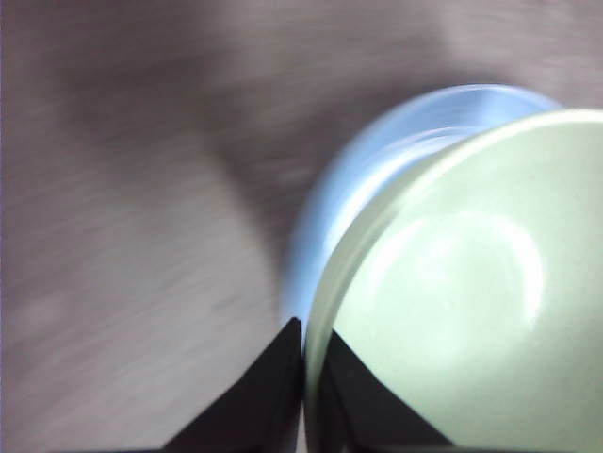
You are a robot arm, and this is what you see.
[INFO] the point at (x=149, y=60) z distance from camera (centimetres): 19.5
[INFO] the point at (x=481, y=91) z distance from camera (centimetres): 22.1
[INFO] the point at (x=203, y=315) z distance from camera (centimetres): 21.1
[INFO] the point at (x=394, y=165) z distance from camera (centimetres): 22.3
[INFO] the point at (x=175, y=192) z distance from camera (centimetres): 20.3
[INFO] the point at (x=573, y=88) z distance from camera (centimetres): 26.2
